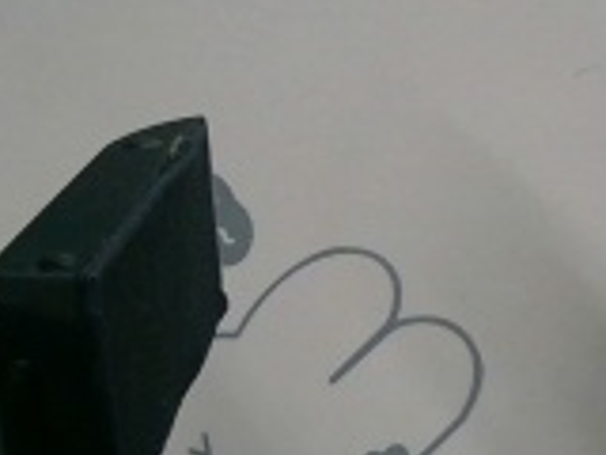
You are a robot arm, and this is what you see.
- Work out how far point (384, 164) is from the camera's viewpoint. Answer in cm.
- Roughly 17.2 cm
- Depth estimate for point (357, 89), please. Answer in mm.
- Roughly 184 mm
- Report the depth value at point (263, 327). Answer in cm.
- Roughly 16.5 cm
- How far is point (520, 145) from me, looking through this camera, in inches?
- Roughly 6.4 in
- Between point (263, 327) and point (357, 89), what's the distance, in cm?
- Roughly 5.8 cm
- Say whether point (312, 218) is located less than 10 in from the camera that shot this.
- Yes
